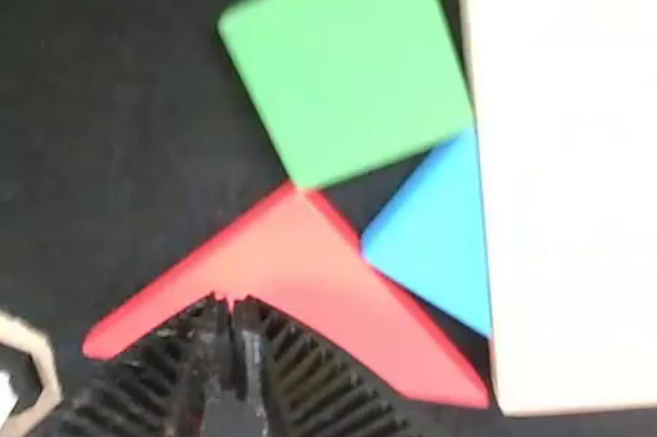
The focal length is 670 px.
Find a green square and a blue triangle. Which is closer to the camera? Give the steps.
Green square: at (343, 56), depth: about 11.6 cm
Blue triangle: at (424, 240), depth: about 13.7 cm
Compare the depths: 11.6 < 13.7
Closer to the camera: green square
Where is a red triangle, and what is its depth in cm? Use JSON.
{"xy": [287, 255], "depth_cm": 14.3}
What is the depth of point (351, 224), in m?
0.14
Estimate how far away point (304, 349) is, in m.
0.12
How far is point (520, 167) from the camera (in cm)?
12.9
